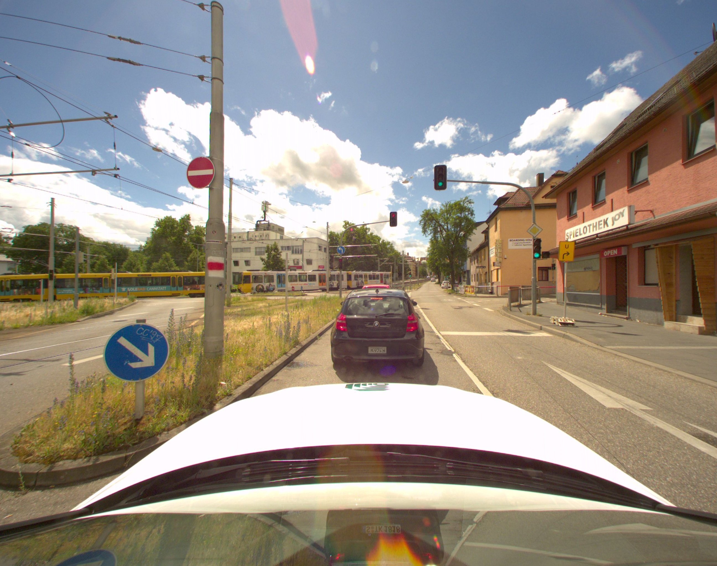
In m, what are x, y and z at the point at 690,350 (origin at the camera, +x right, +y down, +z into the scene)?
(6.73, 1.40, 5.53)

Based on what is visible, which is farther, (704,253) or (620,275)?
(620,275)

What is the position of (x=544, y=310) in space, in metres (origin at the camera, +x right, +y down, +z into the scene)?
(8.64, 1.36, 12.78)

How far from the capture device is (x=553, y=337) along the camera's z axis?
7269 mm

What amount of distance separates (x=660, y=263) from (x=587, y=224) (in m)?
3.32

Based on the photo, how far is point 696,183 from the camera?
739cm

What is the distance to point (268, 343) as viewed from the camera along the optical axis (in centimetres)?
593

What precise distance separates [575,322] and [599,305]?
171 inches

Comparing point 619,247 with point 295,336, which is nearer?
point 295,336

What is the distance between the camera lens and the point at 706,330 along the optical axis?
7034 millimetres

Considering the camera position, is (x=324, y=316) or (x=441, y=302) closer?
(x=324, y=316)

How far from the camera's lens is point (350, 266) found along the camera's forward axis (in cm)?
7172

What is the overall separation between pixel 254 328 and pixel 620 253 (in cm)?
1313

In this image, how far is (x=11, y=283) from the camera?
106 ft

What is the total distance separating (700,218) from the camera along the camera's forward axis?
6.54 metres

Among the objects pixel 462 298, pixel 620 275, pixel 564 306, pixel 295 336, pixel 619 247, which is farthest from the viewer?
pixel 462 298

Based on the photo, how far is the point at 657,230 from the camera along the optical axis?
25.6ft

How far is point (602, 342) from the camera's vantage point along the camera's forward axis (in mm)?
6218

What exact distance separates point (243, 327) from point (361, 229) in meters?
69.5

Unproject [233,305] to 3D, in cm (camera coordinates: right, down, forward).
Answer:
(-905, 166, 1862)

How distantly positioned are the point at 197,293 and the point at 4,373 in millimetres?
34964

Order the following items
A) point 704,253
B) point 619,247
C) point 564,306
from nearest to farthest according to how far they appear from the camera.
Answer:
point 704,253, point 619,247, point 564,306

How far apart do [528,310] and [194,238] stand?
80021 millimetres
